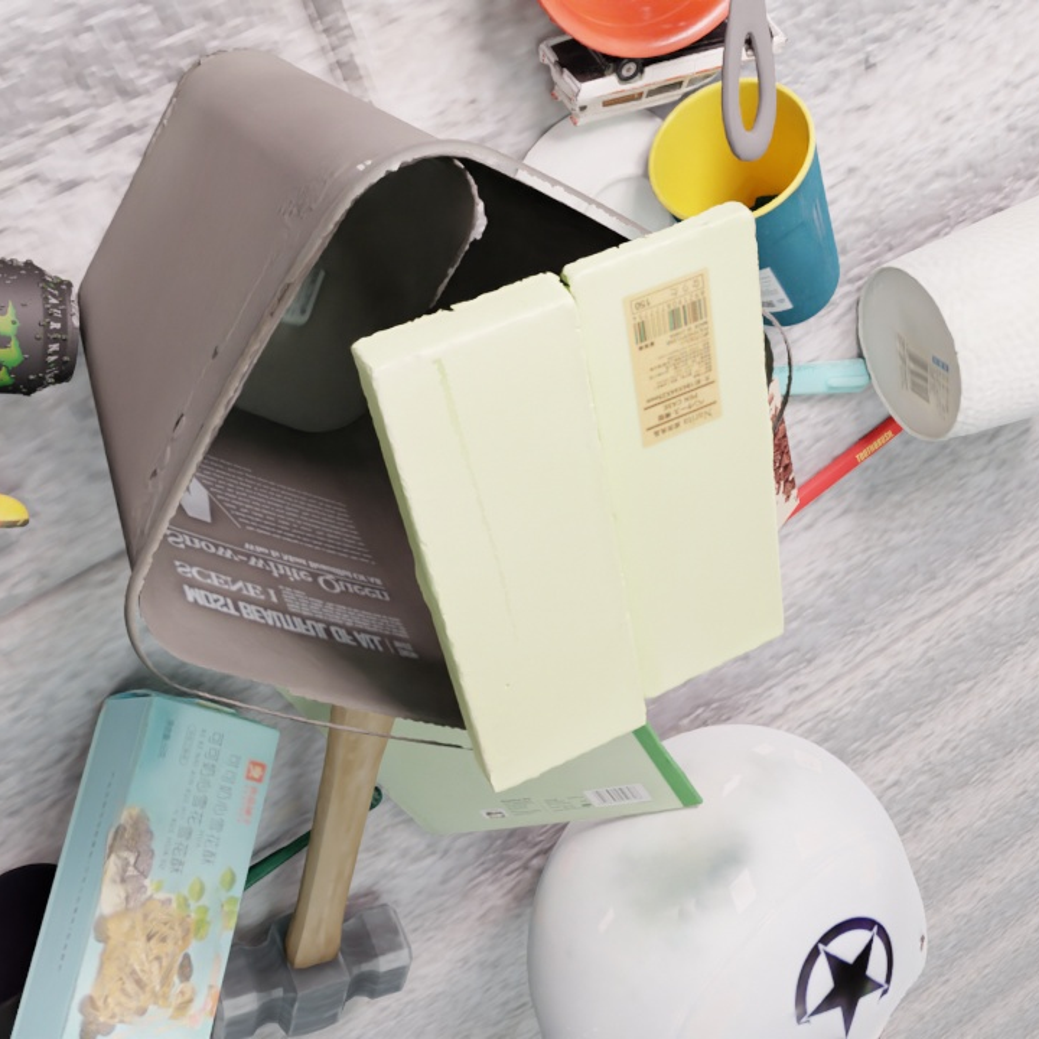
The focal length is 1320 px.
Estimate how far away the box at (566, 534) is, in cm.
44.6
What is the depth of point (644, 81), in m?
0.595
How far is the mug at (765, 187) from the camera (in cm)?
65.3
